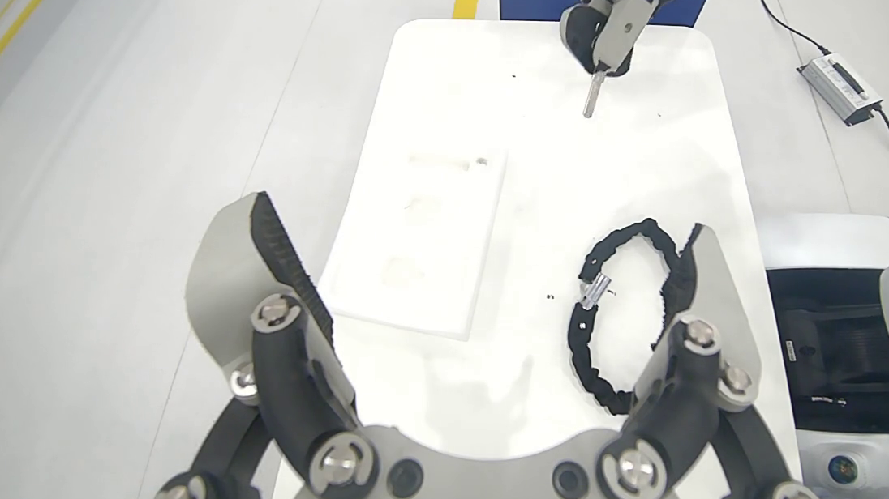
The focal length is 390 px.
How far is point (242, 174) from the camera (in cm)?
135.4
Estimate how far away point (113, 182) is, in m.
1.362
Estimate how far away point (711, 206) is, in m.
0.562
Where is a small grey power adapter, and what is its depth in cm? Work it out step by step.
Position in the image: (827, 74)
Edge pixels: (816, 58), (870, 117)
Size in pixels = √((870 − 816)² + (117 − 58)²) = 80 px
Physical size ≈ 28.7 cm
Depth = focal length × physical size ÷ size in pixels = 390 × 28.7 ÷ 80 = 139.9 cm
